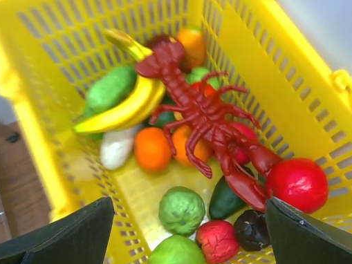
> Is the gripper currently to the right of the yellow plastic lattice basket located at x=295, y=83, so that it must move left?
no
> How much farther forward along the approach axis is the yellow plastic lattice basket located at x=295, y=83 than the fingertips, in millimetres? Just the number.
215
